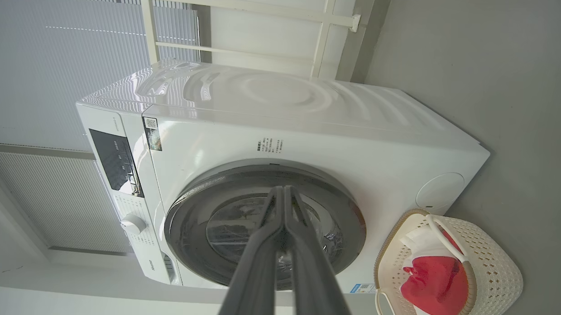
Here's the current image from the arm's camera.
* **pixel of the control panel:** column 116, row 161
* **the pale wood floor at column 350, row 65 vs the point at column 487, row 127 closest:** pale wood floor not found
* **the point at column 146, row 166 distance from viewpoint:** 446 millimetres
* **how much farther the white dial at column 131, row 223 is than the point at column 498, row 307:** 196 millimetres
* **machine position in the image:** column 304, row 129
